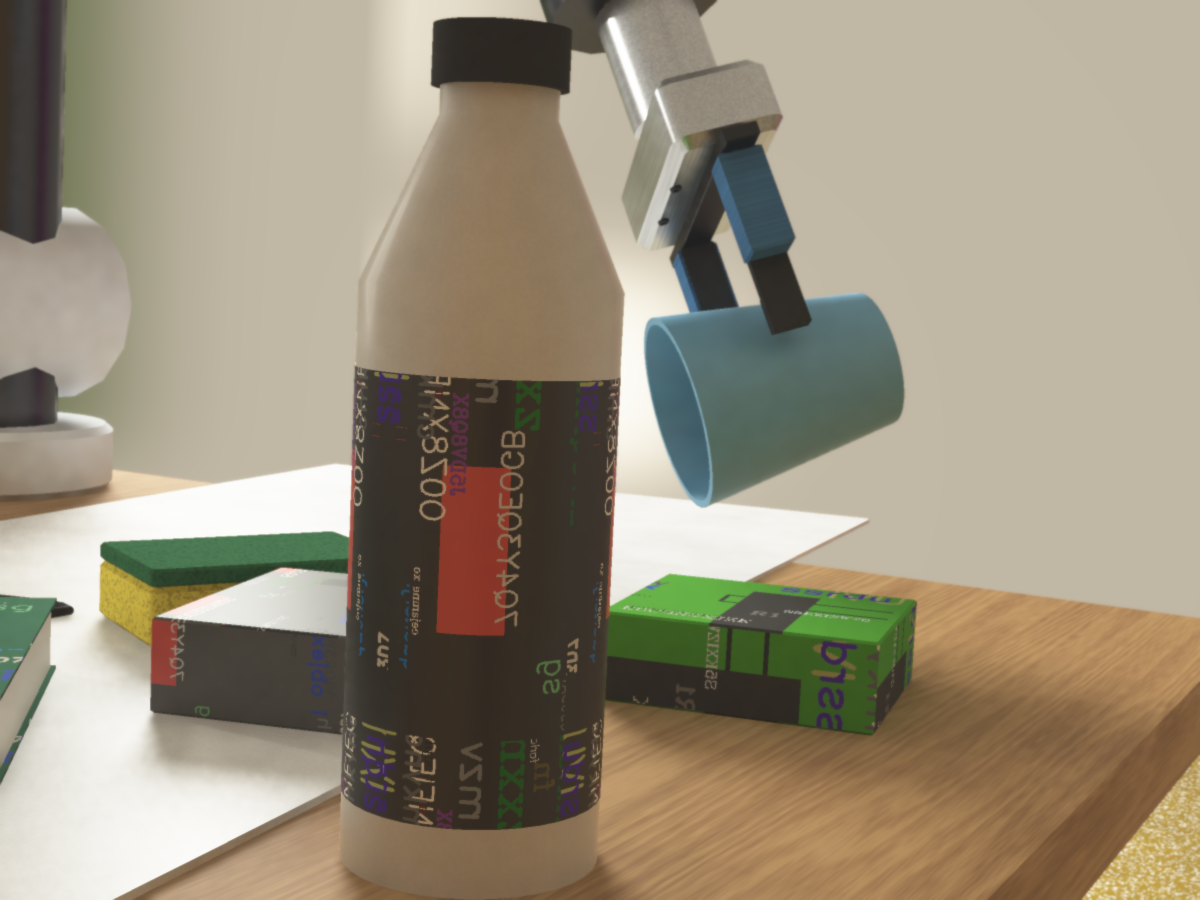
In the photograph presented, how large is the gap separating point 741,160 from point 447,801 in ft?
1.21

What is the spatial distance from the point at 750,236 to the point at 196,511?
34.3 centimetres

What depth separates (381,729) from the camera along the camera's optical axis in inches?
14.16

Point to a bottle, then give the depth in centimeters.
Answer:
(482, 493), 34.8 centimeters

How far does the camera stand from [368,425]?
359mm

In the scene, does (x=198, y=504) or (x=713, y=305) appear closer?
(x=713, y=305)

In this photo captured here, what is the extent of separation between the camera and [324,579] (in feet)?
1.78

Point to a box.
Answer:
(761, 652)

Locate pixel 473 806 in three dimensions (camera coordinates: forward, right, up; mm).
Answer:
(355, -26, -74)

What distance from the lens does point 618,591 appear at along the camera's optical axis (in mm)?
693

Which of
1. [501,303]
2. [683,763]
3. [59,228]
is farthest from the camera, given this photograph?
[59,228]

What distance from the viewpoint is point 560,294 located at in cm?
34.8

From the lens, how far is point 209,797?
1.341 feet

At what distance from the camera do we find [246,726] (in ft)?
1.54

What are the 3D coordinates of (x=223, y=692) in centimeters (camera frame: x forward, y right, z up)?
(47.4, -10.5, -6.7)

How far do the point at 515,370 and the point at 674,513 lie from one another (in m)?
0.58

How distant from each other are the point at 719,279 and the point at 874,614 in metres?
0.25

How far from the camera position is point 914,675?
580 mm

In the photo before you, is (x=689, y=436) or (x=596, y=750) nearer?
(x=596, y=750)
